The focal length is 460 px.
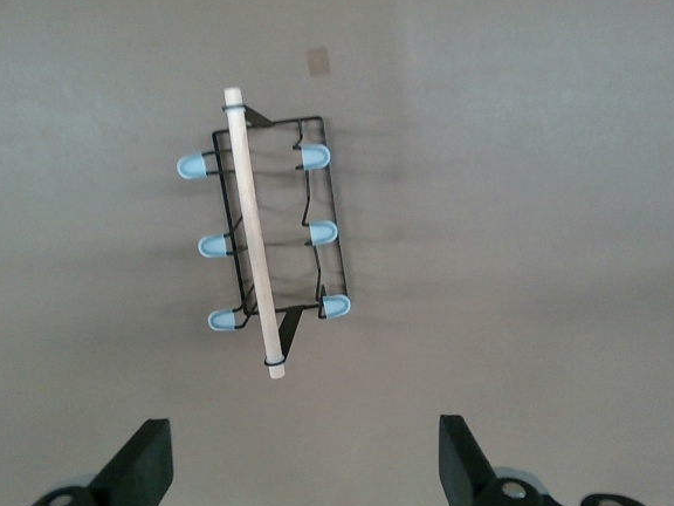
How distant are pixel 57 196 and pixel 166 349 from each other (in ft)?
0.762

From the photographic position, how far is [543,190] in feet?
1.774

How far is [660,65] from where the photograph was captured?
20.14 inches

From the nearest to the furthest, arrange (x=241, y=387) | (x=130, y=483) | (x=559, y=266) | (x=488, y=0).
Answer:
(x=130, y=483) < (x=488, y=0) < (x=559, y=266) < (x=241, y=387)

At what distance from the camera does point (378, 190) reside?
0.544 m

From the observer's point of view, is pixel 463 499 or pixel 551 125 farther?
pixel 551 125

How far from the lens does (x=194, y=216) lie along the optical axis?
55.3 cm

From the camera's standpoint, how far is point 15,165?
545 mm

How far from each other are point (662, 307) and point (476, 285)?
0.778 feet

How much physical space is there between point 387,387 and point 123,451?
0.496 m

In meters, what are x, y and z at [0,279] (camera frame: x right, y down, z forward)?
(-0.429, 0.034, 0.573)

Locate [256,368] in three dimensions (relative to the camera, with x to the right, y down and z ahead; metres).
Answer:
(-0.104, 0.150, 0.590)

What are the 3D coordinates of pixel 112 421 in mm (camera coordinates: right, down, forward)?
(-303, 227, 608)

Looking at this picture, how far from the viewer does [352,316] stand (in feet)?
1.883

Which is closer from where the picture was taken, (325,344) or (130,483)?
(130,483)

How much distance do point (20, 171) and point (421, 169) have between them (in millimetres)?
486

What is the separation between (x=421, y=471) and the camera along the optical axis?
615 mm

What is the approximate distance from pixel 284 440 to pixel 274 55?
1.600 feet

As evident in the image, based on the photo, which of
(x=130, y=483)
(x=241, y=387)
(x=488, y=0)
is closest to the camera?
(x=130, y=483)

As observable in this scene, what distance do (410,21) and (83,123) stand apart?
0.399 m

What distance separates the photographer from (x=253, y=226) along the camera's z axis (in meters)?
0.366

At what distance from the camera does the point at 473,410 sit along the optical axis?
1.954 ft
